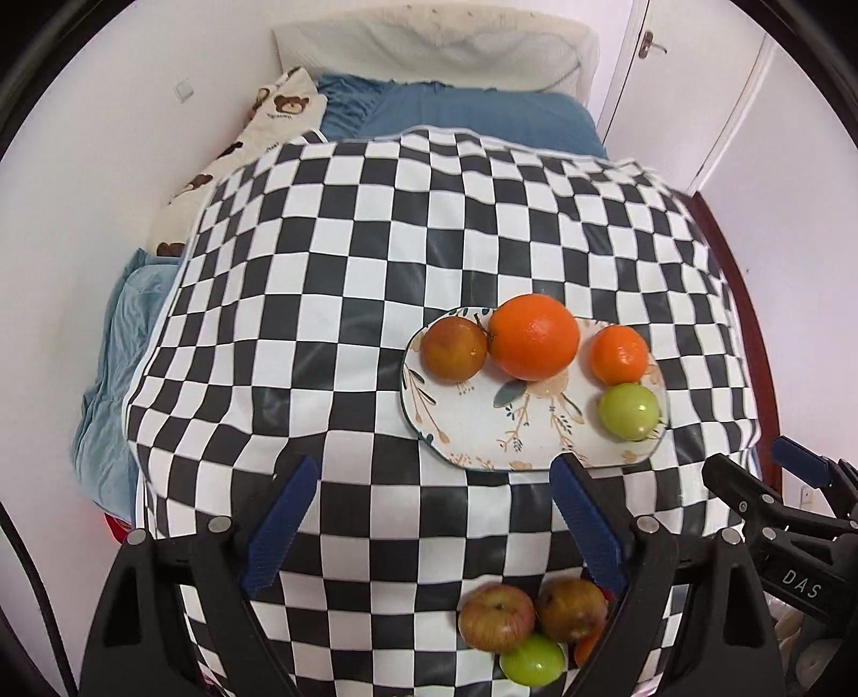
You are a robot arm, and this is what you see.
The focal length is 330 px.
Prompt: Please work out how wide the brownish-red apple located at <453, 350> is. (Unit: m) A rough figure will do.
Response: I'd estimate 0.06 meters.

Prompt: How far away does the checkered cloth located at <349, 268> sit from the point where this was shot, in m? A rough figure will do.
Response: 0.30 meters.

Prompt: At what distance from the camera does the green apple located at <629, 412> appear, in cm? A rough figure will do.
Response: Roughly 25 centimeters from the viewpoint.

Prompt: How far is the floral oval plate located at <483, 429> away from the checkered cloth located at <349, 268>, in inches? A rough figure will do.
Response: My estimate is 8 inches.

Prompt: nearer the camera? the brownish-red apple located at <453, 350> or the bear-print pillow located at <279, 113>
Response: Looks like the brownish-red apple.

